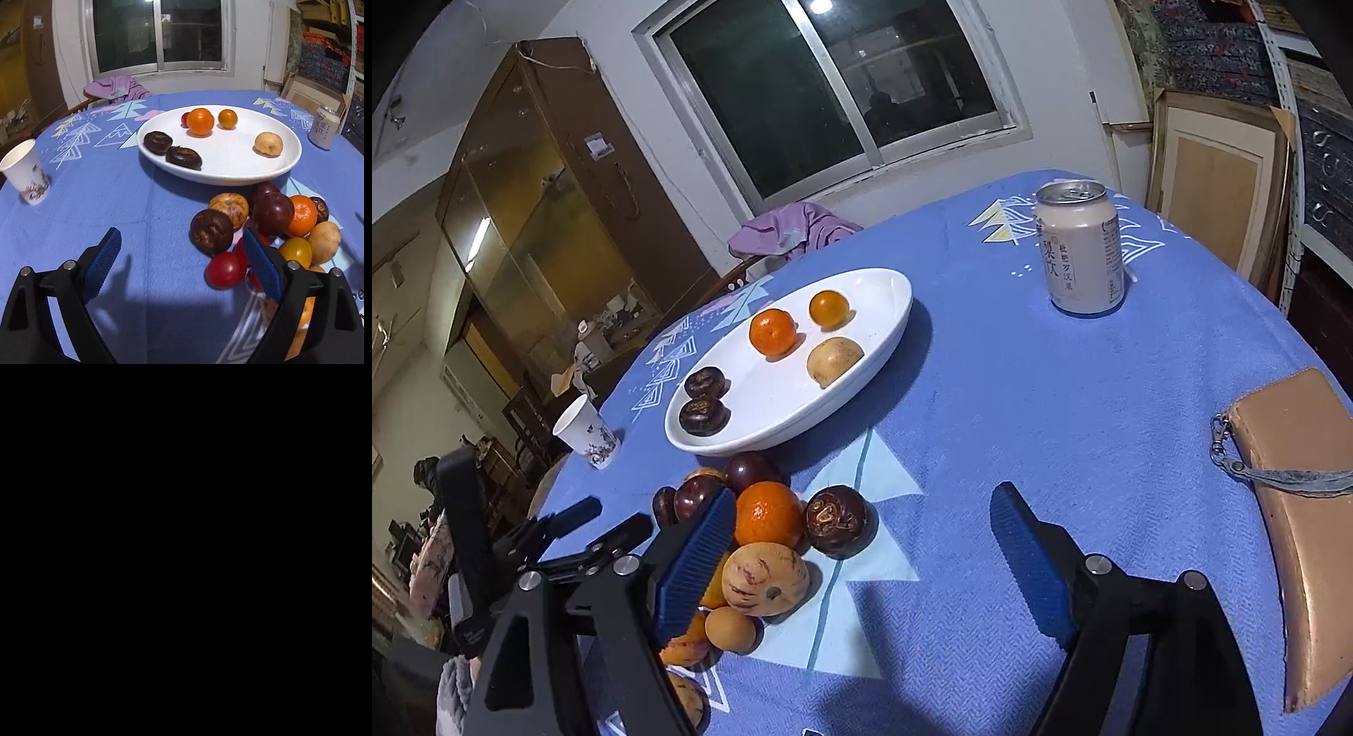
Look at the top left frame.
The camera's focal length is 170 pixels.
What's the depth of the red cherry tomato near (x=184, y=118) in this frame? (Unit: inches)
12 inches
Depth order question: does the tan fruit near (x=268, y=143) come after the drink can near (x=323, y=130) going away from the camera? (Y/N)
N
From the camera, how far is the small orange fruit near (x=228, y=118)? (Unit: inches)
12 inches
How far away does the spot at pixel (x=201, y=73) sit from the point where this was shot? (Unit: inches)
47 inches
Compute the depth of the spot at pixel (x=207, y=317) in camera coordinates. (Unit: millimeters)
107 millimeters
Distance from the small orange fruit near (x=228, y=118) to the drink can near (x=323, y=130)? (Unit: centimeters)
22 centimeters
